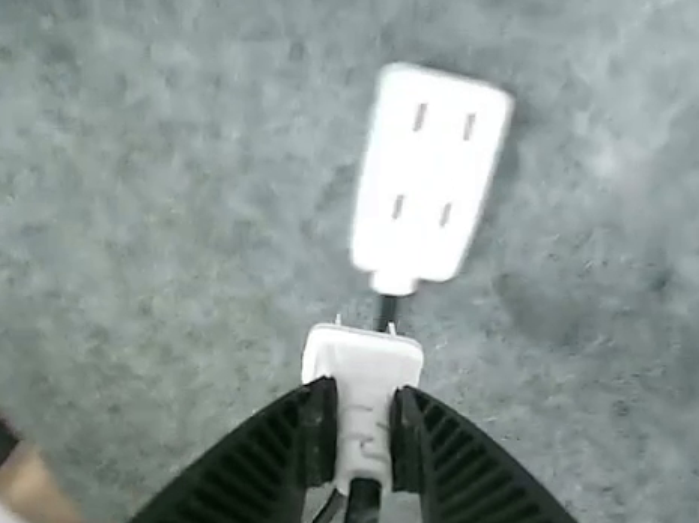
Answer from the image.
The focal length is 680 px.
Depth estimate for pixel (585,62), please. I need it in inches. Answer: 6.7 in
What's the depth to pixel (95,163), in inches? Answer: 7.3 in
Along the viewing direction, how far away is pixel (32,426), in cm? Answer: 21.7 cm
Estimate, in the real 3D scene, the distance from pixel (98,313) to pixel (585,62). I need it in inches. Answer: 5.9 in
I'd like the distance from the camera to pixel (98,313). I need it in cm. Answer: 20.2 cm
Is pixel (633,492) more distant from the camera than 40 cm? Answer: No
